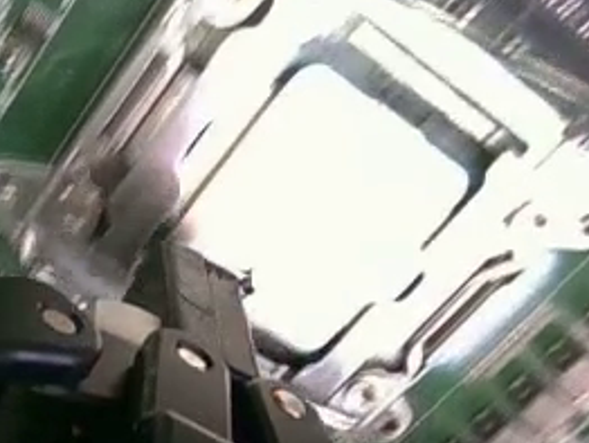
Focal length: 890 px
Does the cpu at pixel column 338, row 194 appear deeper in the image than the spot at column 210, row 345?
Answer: yes
